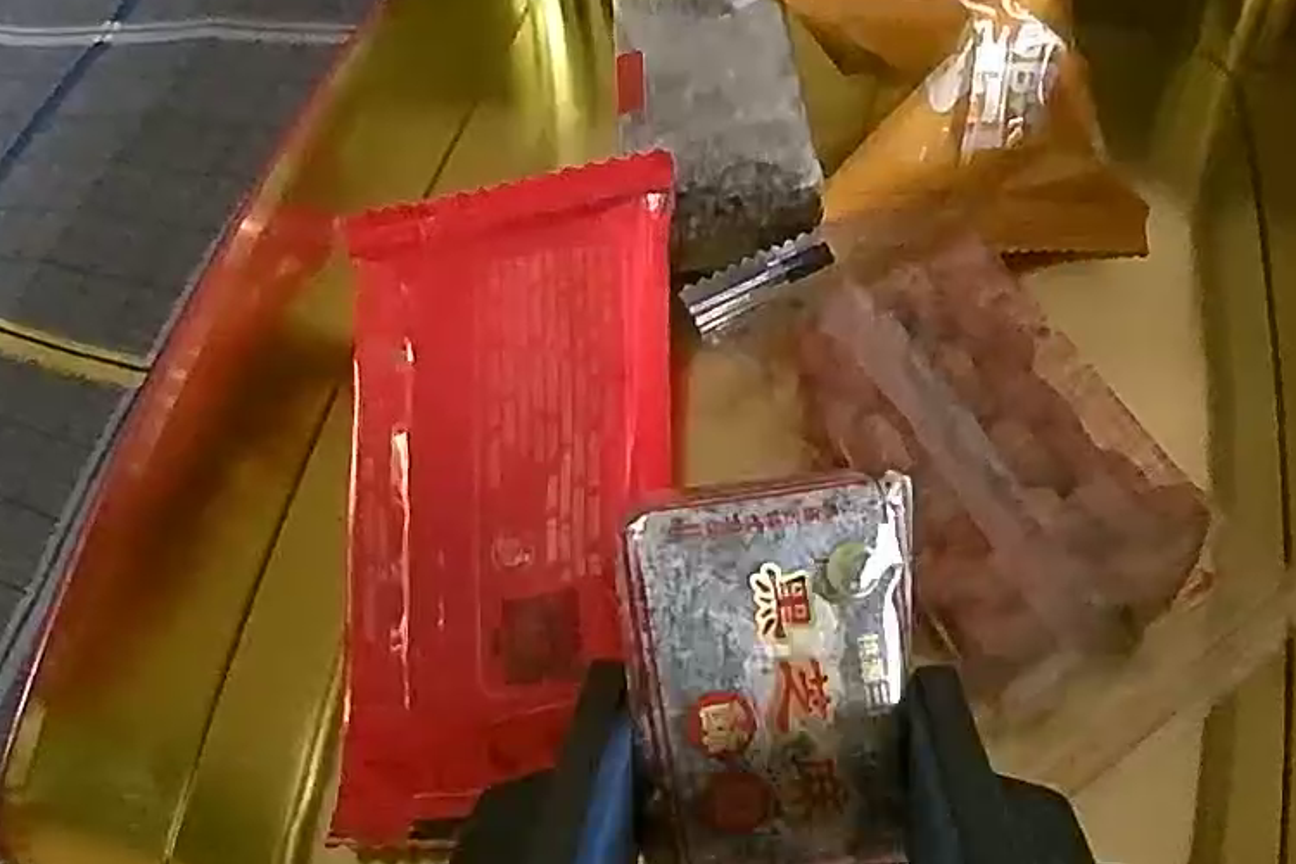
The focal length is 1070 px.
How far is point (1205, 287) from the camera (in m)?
0.201
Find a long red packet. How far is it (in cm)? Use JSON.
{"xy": [505, 462], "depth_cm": 16.3}
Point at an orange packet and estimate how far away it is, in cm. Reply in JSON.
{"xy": [991, 114], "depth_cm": 18.8}
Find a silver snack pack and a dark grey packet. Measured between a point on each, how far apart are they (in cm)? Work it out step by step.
Silver snack pack: at (771, 704), depth ≈ 10.8 cm
Dark grey packet: at (719, 114), depth ≈ 19.0 cm
Offset across the image ≈ 8.6 cm
Depth offset = 19.0 − 10.8 = 8.2 cm
Distance = √(offset across the image² + depth offset²) = √(8.6² + 8.2²) = 11.9 cm
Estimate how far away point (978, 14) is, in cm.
18.4
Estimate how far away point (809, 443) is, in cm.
18.5
